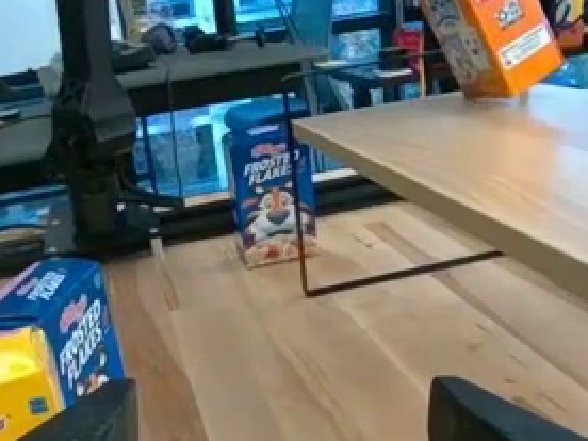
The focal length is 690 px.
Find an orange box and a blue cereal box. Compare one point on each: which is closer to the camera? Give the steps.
Orange box: at (480, 1), depth ≈ 44.1 cm
Blue cereal box: at (267, 188), depth ≈ 64.5 cm
Depths: 44.1 < 64.5
Closer to the camera: orange box
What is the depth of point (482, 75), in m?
0.47
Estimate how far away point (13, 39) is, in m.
3.23
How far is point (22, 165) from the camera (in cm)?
104.5
